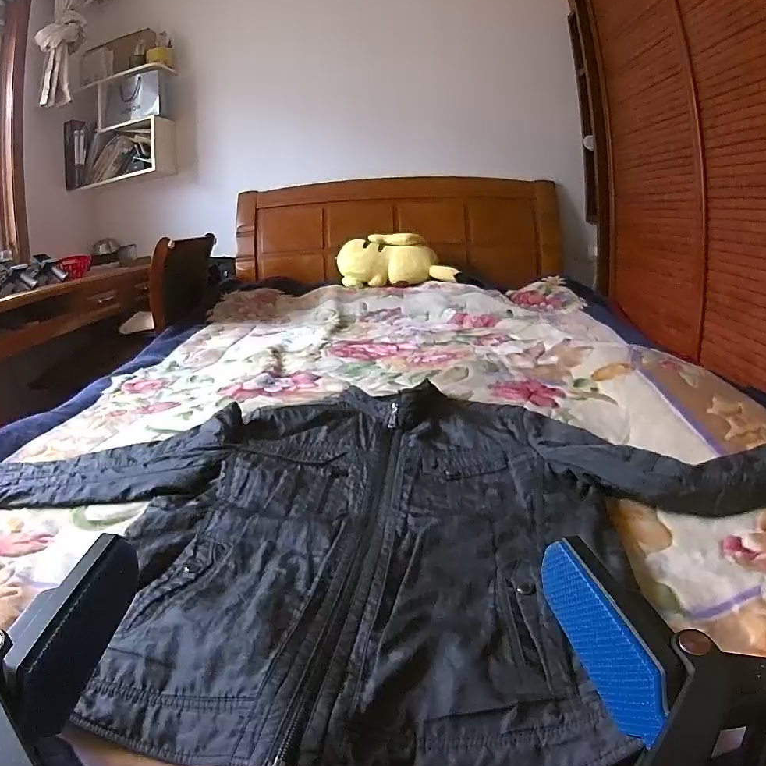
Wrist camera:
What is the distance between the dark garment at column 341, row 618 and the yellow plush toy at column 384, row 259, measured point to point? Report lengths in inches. The distance separating the dark garment at column 341, row 618 and the yellow plush toy at column 384, row 259 is roughly 63 in.
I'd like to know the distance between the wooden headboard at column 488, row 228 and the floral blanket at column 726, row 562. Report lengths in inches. distance from the wooden headboard at column 488, row 228 to the floral blanket at column 726, row 562 is roughly 73 in
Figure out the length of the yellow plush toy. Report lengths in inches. The maximum extent of the yellow plush toy is roughly 15 in.
